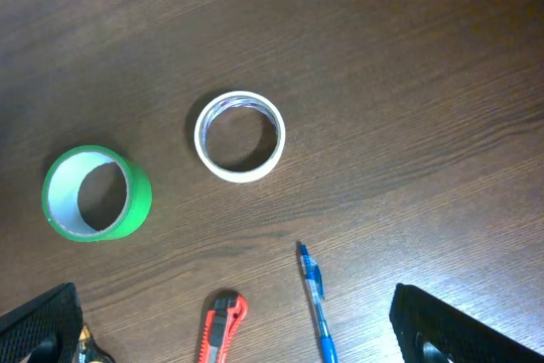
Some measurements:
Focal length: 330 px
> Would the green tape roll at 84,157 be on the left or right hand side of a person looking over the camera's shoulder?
Left.
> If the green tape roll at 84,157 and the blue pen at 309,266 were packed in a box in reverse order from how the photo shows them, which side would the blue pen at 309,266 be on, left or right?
Left.
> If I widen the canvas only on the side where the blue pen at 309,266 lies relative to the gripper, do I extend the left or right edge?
Right.
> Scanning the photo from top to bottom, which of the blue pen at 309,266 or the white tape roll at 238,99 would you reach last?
The blue pen.
